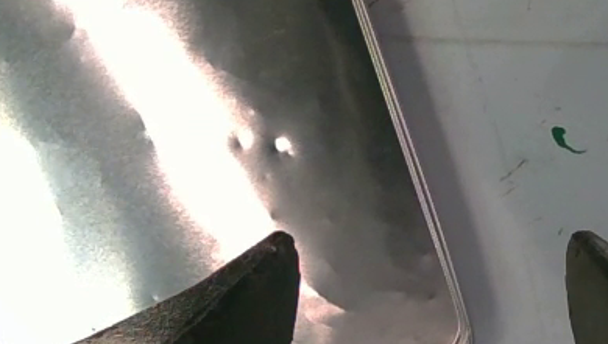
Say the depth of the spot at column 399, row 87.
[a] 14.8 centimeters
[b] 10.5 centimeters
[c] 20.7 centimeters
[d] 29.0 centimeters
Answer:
c
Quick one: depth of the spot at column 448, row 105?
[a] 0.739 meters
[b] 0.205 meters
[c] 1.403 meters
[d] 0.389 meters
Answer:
b
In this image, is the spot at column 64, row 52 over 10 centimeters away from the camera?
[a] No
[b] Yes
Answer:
b
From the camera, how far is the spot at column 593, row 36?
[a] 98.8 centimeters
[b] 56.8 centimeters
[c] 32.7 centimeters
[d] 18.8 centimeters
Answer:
d
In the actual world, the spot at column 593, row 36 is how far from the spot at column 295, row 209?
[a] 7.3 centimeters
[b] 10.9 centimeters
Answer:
b
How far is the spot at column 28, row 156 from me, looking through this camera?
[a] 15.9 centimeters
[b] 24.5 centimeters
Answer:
b
